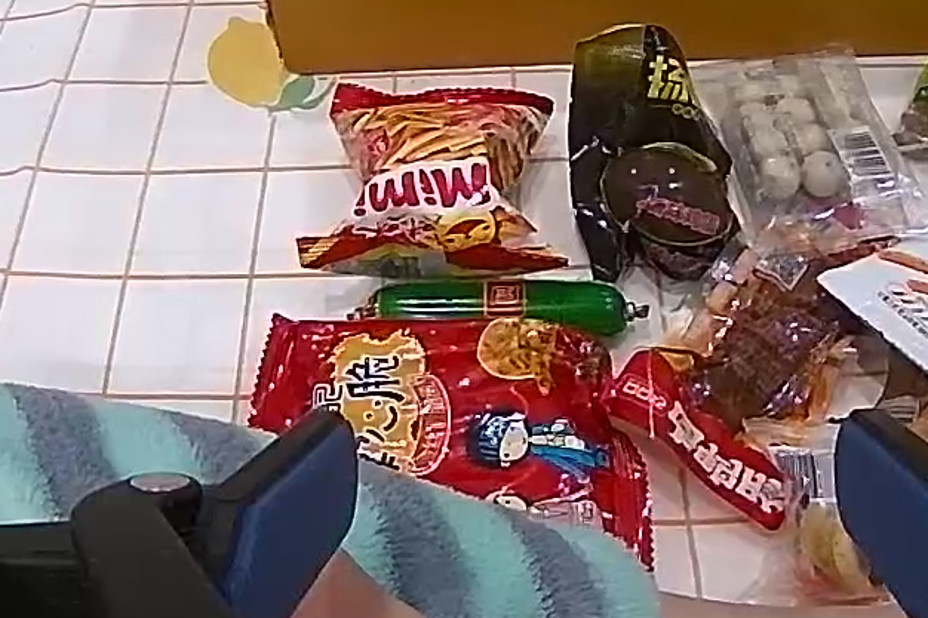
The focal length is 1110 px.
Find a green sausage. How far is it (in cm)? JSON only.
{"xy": [506, 298], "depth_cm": 34.6}
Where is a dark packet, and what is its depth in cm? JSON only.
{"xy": [644, 147], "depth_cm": 38.3}
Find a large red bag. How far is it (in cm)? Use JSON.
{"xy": [457, 415], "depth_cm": 31.8}
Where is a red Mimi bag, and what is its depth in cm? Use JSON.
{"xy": [443, 181], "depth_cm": 34.4}
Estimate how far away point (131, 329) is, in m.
0.360
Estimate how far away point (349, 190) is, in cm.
40.5
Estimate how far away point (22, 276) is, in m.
0.370
